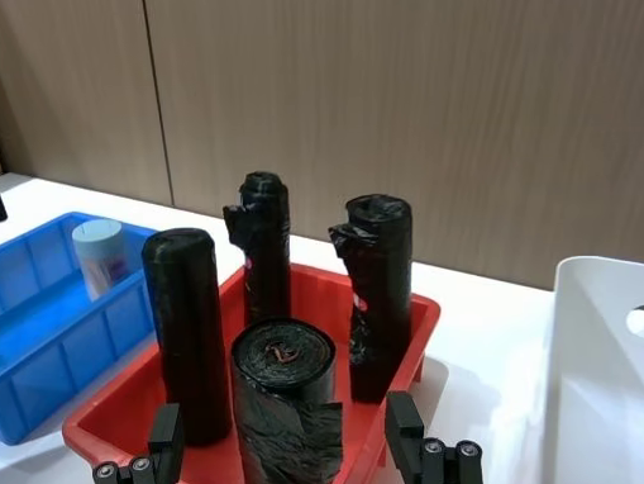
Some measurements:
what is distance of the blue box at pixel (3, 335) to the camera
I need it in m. 0.486 m
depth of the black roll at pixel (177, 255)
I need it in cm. 29.5 cm
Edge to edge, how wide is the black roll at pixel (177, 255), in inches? 1.6 in
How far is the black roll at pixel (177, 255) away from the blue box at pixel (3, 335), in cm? 29.3 cm
